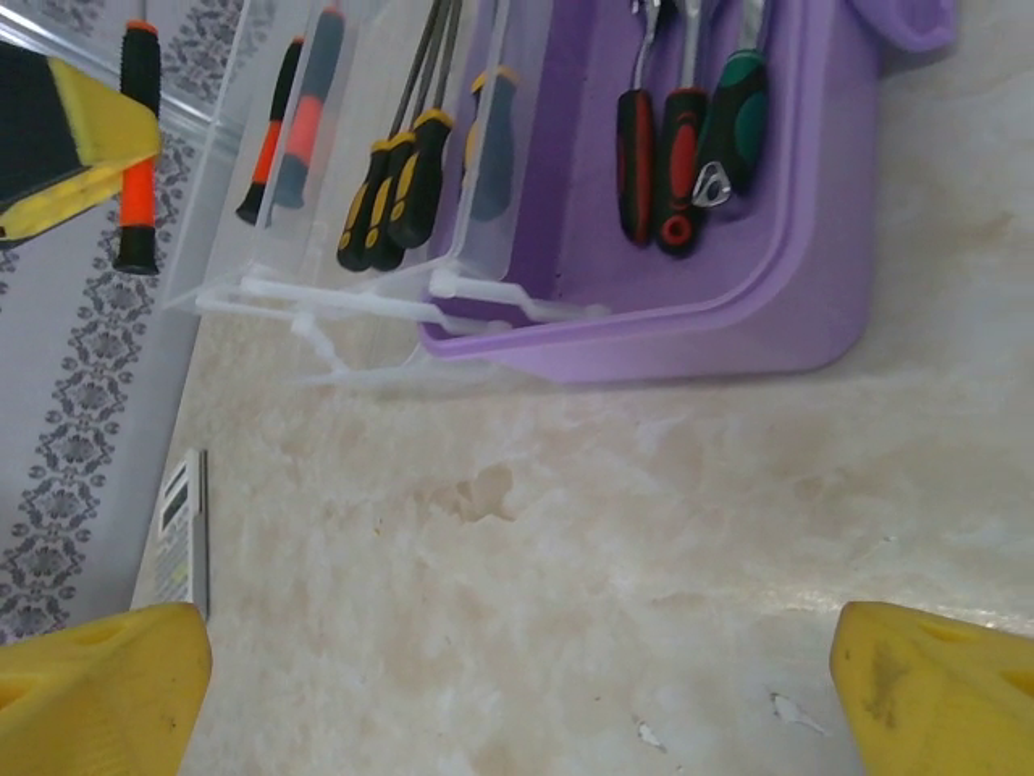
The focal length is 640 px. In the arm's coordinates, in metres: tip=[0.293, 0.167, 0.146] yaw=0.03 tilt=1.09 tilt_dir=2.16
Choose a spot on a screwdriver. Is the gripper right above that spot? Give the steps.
Screwdriver: at (737, 122)
Where the gripper would land: (855, 643)
Error right in the picture ≈ 0.002 m
Error up in the picture ≈ 0.180 m
Picture right, in the arm's axes = (cos(yaw), sin(yaw)) = (cos(0.03), sin(0.03)) = (1.000, 0.030)
Picture up, in the arm's axes = (-sin(yaw), cos(yaw)) = (-0.030, 1.000)
Move = error right × picture right + error up × picture up = 0.002 × (1.000, 0.030) + 0.180 × (-0.030, 1.000) = (-0.003, 0.180) m
New position = tip + move = (0.293, 0.167) + (-0.003, 0.180) = (0.290, 0.347) m
Distance to move = √((-0.003)² + 0.180²) = 0.180 m
Lined up (within 0.02 m)? 0.180 ≥ 0.02, so no
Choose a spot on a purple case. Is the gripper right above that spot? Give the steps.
Purple case: at (769, 298)
Where the gripper would land: (855, 643)
Error right in the picture ≈ 0.020 m, ignoring height (the point only appears left of the landing spot because of the viewpoint)
Error up in the picture ≈ 0.075 m
Picture right, in the arm's axes = (cos(yaw), sin(yaw)) = (cos(0.03), sin(0.03)) = (1.000, 0.030)
Picture up, in the arm's axes = (-sin(yaw), cos(yaw)) = (-0.030, 1.000)
Move = error right × picture right + error up × picture up = 0.020 × (1.000, 0.030) + 0.075 × (-0.030, 1.000) = (0.018, 0.076) m
New position = tip + move = (0.293, 0.167) + (0.018, 0.076) = (0.311, 0.243) m
Distance to move = √(0.018² + 0.076²) = 0.078 m
Lined up (within 0.02 m)? 0.078 ≥ 0.02, so no
